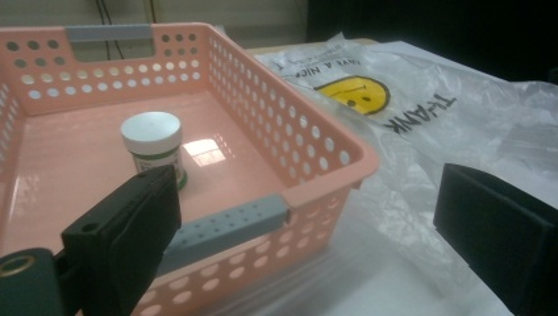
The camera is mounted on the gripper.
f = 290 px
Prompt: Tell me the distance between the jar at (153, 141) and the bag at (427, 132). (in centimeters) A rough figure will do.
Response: Approximately 30 cm.

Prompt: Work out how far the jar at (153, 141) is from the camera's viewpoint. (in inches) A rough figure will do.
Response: Approximately 8 in.

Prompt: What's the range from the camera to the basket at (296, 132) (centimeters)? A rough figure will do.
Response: Approximately 22 cm.

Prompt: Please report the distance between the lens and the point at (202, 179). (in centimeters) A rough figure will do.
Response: Approximately 25 cm.

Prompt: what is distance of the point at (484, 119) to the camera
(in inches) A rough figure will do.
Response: Approximately 15 in.

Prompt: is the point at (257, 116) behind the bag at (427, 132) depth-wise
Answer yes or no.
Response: No.

